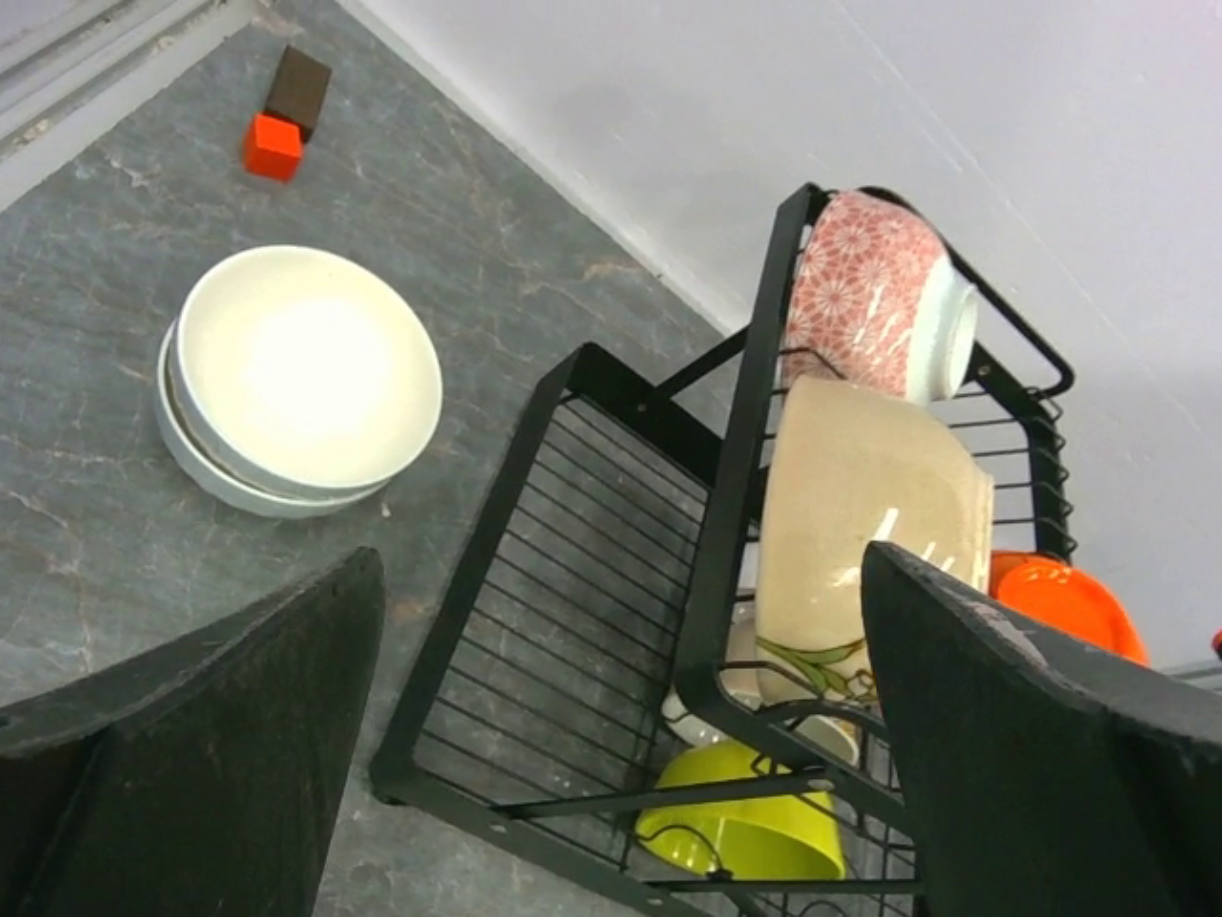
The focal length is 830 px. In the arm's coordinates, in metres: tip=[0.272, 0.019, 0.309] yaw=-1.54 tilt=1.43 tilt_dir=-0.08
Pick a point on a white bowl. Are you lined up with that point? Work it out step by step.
White bowl: at (304, 371)
Spot straight below the gripper: (201, 774)
Error right in the image ≈ -0.014 m, ignoring height (the point only appears right of the landing spot because of the viewpoint)
Error up in the image ≈ 0.157 m
Image right, in the arm's axes = (cos(yaw), sin(yaw)) = (cos(-1.54), sin(-1.54)) = (0.031, -1.000)
Image up, in the arm's axes = (-sin(yaw), cos(yaw)) = (1.000, 0.031)
Move = error right * image right + error up * image up = -0.014 * (0.031, -1.000) + 0.157 * (1.000, 0.031) = (0.157, 0.019) m
Target = tip + move = (0.272, 0.019) + (0.157, 0.019) = (0.429, 0.038) m
Length of the move = sqrt(0.157^2 + 0.019^2) = 0.158 m
Lined up (within 0.02 m)? 0.158 >= 0.02, so no
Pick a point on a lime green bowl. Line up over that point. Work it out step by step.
Lime green bowl: at (799, 854)
Spot straight below the gripper: (201, 774)
Error right in the image ≈ 0.287 m
Error up in the image ≈ -0.027 m
Image right, in the arm's axes = (cos(yaw), sin(yaw)) = (cos(-1.54), sin(-1.54)) = (0.031, -1.000)
Image up, in the arm's axes = (-sin(yaw), cos(yaw)) = (1.000, 0.031)
Move = error right * image right + error up * image up = 0.287 * (0.031, -1.000) + (-0.027) * (1.000, 0.031) = (-0.018, -0.288) m
Target = tip + move = (0.272, 0.019) + (-0.018, -0.288) = (0.254, -0.269) m
Length of the move = sqrt((-0.018)^2 + (-0.288)^2) = 0.289 m
Lined up to begin with (within 0.02 m)? 0.289 >= 0.02, so no
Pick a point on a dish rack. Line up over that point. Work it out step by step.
Dish rack: at (590, 600)
Spot straight below the gripper: (201, 774)
Error right in the image ≈ 0.206 m
Error up in the image ≈ 0.124 m
Image right, in the arm's axes = (cos(yaw), sin(yaw)) = (cos(-1.54), sin(-1.54)) = (0.031, -1.000)
Image up, in the arm's axes = (-sin(yaw), cos(yaw)) = (1.000, 0.031)
Move = error right * image right + error up * image up = 0.206 * (0.031, -1.000) + 0.124 * (1.000, 0.031) = (0.130, -0.202) m
Target = tip + move = (0.272, 0.019) + (0.130, -0.202) = (0.402, -0.183) m
Length of the move = sqrt(0.130^2 + (-0.202)^2) = 0.240 m
Lined up to begin with (within 0.02 m)? 0.240 >= 0.02, so no
